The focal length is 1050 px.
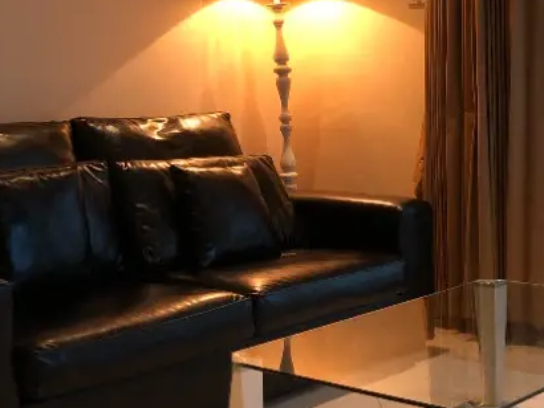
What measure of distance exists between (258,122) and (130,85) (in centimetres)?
73

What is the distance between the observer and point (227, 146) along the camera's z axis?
3942 mm

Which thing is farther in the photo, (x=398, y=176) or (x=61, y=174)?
(x=398, y=176)

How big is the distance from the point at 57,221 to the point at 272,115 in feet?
5.95

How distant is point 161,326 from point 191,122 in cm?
128

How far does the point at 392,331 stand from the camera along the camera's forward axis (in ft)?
8.70

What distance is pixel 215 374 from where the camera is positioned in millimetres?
2996

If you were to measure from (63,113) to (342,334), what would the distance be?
5.83ft

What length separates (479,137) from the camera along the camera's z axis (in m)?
3.93

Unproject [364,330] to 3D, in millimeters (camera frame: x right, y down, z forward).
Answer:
(230, 314, 2657)

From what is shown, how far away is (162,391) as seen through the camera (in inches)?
112

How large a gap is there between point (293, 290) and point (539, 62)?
4.51 feet

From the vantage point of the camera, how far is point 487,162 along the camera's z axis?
394 cm

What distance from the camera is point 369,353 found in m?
2.44

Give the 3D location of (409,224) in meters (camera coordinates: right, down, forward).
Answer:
(0.47, 0.07, 3.64)

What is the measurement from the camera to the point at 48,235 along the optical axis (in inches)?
121

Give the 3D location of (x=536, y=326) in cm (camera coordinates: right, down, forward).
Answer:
(67, 31, 268)

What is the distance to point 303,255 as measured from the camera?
358cm

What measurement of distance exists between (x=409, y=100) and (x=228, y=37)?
2.72 ft
